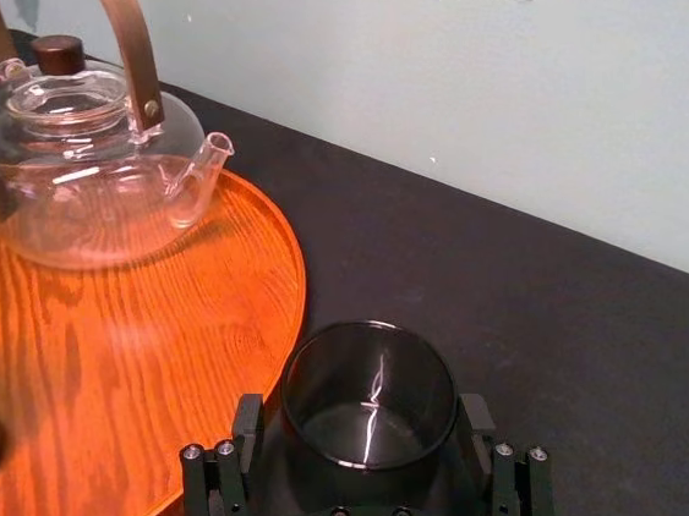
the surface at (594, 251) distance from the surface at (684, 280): 5.8cm.
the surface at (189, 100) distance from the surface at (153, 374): 37.9cm.
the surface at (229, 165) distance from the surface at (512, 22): 24.6cm.
